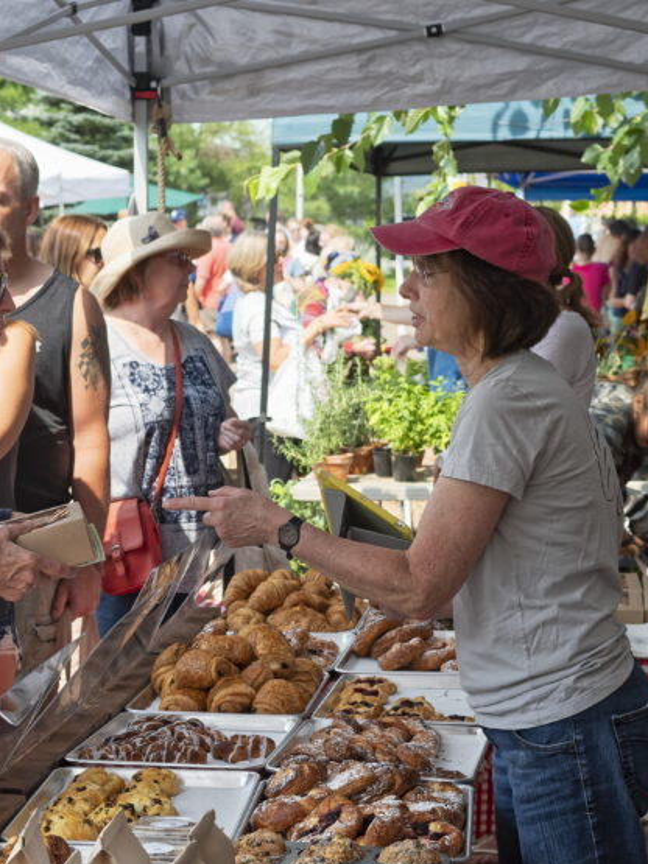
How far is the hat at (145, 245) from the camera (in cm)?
530.0
